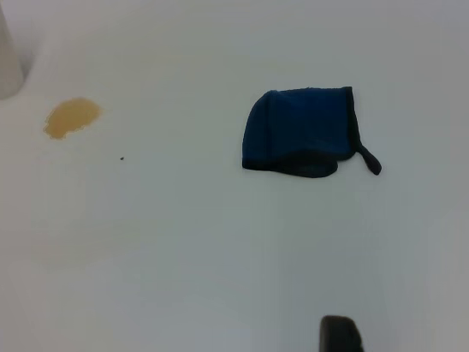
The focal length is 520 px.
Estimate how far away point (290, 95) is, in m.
0.641
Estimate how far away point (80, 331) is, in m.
0.493
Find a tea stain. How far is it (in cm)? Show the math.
Location: (74, 115)
Edges: (44, 130), (95, 103)
Size in the image = √((95 - 44)² + (130 - 103)²) = 58 px
True size ≈ 6.9 cm
Depth = focal length × true size / size in the image = 520 × 6.9 / 58 = 61.9 cm
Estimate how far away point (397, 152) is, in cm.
60.3
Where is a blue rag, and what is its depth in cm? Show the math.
Location: (302, 130)
Edges: (244, 134), (358, 132)
Size in the image = √((358 - 244)² + (134 - 132)²) = 114 px
True size ≈ 13.3 cm
Depth = focal length × true size / size in the image = 520 × 13.3 / 114 = 60.7 cm
